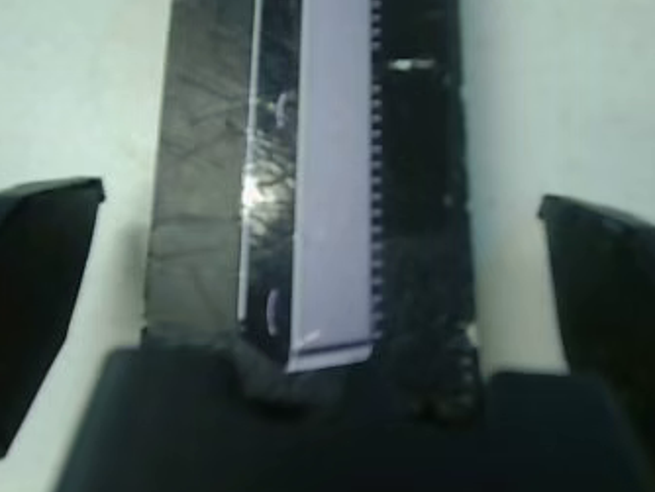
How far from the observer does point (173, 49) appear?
10.8 cm

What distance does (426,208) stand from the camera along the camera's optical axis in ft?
0.319

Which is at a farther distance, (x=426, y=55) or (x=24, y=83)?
(x=24, y=83)

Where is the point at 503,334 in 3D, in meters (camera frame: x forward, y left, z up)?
(0.114, -0.034, -0.017)

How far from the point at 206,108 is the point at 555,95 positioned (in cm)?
7.6

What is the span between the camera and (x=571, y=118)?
126 mm

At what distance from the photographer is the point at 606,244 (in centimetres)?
8.9

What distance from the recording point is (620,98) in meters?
0.126

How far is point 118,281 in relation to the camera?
0.396ft

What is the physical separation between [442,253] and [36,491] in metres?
0.089

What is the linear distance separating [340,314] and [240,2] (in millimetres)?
62

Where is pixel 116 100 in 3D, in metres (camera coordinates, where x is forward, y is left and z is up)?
(0.132, 0.048, 0.033)

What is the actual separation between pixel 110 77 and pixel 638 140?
11.7cm

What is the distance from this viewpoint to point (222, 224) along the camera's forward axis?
0.098m

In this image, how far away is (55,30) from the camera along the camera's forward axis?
0.138 metres

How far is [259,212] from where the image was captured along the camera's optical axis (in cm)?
9.8

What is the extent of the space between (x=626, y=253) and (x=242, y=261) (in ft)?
0.193

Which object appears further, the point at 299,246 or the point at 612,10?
the point at 612,10

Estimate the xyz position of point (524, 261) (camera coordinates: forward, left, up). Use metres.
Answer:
(0.118, -0.040, -0.003)

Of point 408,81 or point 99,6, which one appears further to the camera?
point 99,6

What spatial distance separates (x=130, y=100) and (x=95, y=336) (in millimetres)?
54
